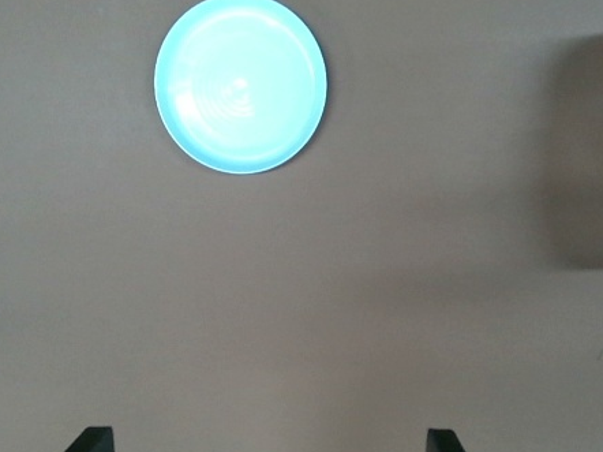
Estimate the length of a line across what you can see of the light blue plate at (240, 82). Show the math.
Physical size ≈ 18.5 cm
Edge pixels: (154, 83), (326, 83)
Size in pixels = 326 - 154 = 172 px
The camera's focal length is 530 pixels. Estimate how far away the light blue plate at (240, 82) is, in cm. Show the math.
Depth = focal length * physical size / size in pixels = 530 * 18.5 / 172 = 57.0 cm
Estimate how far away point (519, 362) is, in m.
0.643
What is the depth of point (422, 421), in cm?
66.4
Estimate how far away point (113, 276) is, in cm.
63.3
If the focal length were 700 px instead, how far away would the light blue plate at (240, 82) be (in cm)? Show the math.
Depth = focal length * physical size / size in pixels = 700 * 18.5 / 172 = 75.3 cm
